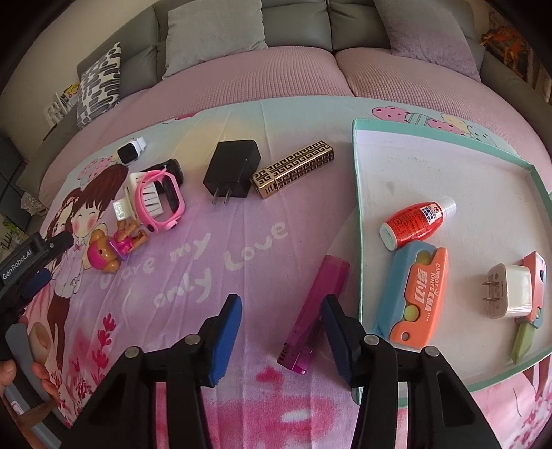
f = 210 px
The depth of pixel x=119, y=120 is 437 mm.
The estimated depth of pixel x=431, y=355 from the camera is 61 mm.
Relative to the camera, pixel x=447, y=292 sits at a depth of 118 mm.
Looking through the camera, pixel x=452, y=202 is about 128 mm away.
From the lens, pixel x=345, y=345 is about 76 mm away.
Looking through the camera, pixel x=310, y=394 is about 111 mm away.
